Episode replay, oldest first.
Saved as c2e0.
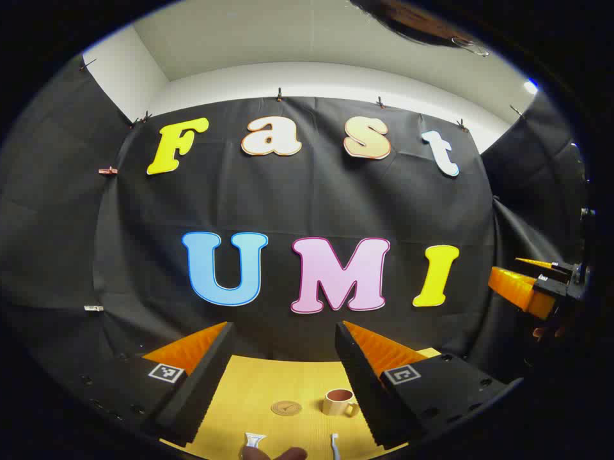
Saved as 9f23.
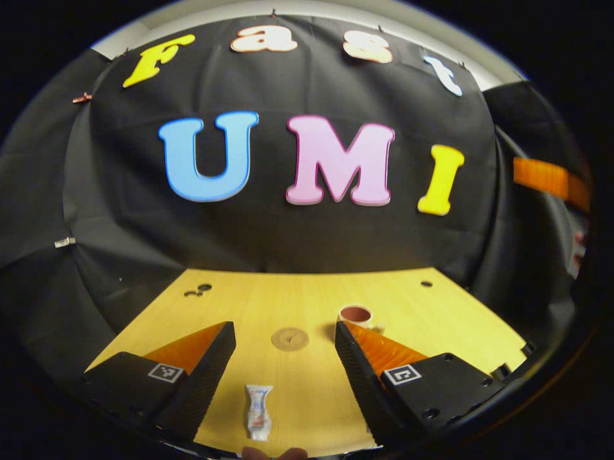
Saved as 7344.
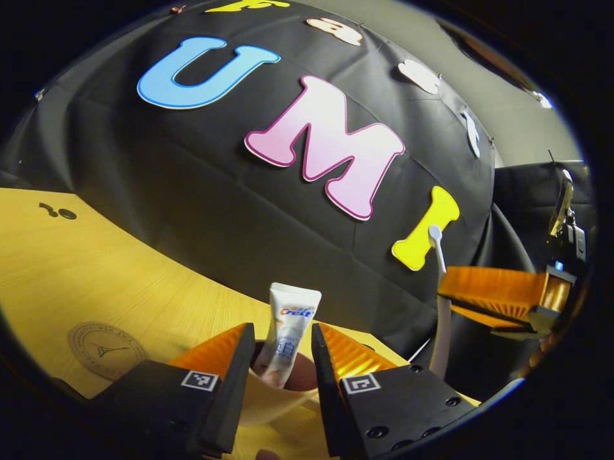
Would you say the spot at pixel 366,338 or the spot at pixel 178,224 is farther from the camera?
The spot at pixel 366,338.
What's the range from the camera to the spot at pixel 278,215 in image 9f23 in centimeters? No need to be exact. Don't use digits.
Sixty-six centimetres.
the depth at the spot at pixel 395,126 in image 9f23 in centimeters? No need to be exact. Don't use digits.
Fifty-seven centimetres.
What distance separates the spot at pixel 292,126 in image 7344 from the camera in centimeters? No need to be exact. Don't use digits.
Forty centimetres.
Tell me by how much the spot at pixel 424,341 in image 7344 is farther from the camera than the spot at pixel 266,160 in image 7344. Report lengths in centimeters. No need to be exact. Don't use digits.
Twenty-seven centimetres.
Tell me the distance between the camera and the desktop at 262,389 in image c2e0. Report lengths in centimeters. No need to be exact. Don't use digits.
Forty-eight centimetres.
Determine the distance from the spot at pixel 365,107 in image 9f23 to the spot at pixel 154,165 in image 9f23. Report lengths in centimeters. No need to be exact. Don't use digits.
Seventy-two centimetres.
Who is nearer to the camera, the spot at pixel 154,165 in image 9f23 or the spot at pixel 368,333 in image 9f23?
The spot at pixel 368,333 in image 9f23.
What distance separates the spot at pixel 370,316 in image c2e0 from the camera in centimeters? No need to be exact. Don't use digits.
Seventy centimetres.
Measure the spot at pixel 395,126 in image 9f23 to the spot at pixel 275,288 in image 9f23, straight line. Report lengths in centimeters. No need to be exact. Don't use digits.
Seventy-six centimetres.
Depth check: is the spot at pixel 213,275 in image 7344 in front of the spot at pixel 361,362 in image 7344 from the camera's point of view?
No.
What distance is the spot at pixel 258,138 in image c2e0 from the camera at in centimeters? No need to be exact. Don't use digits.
Seventy centimetres.
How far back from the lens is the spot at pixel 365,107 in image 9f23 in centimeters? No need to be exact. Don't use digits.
Fifty-three centimetres.
